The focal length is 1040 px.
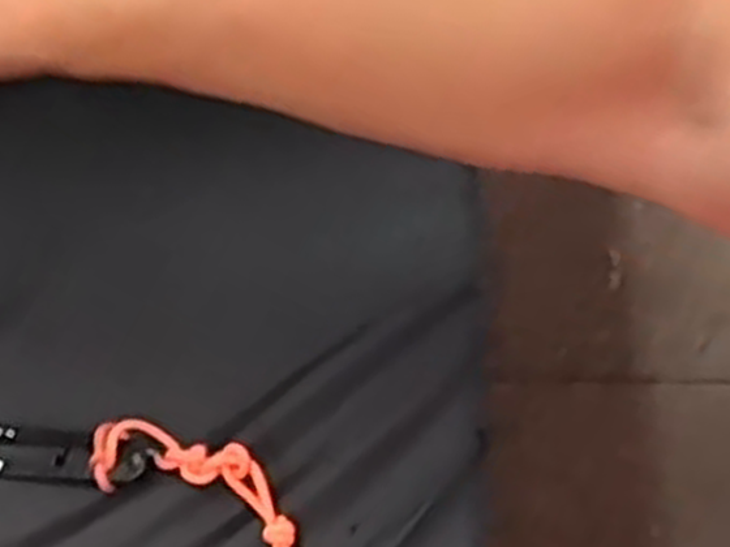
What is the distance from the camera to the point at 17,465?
44.7 cm

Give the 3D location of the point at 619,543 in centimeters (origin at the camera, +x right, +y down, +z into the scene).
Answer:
(30.6, 32.5, 121.9)

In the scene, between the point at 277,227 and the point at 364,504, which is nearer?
the point at 364,504

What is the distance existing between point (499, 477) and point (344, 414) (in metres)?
0.85

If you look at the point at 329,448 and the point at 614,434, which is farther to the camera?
the point at 614,434

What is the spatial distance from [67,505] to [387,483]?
129 mm

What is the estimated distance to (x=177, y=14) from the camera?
0.33 m

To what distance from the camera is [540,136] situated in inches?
12.84

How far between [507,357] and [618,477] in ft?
0.68

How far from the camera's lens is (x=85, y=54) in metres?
0.34

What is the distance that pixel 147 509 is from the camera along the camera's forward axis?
0.43 meters

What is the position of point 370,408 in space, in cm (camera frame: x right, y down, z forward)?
(0.3, 6.0, 46.2)

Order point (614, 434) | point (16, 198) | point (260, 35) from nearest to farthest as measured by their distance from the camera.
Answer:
point (260, 35)
point (16, 198)
point (614, 434)

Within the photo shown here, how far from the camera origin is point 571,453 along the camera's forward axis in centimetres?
127.5

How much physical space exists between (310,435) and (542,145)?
0.18 m

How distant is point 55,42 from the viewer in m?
0.34

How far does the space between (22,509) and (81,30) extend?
205 mm

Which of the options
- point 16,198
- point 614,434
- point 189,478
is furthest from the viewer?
point 614,434

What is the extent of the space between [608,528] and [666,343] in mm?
242

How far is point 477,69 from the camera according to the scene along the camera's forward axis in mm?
312

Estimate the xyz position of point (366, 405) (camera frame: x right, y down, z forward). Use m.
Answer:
(0.002, 0.059, 0.463)

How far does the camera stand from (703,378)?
1.28m
